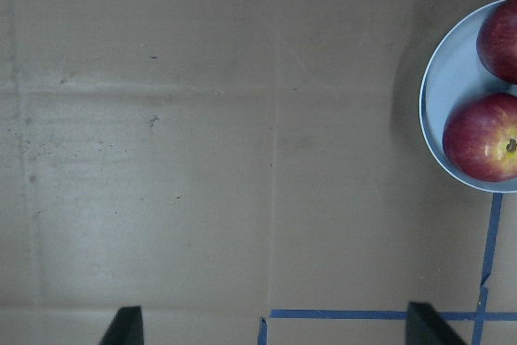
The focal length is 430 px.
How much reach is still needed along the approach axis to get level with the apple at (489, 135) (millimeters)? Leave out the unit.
207
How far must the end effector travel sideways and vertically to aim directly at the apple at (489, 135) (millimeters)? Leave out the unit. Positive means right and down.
(+197, -59)
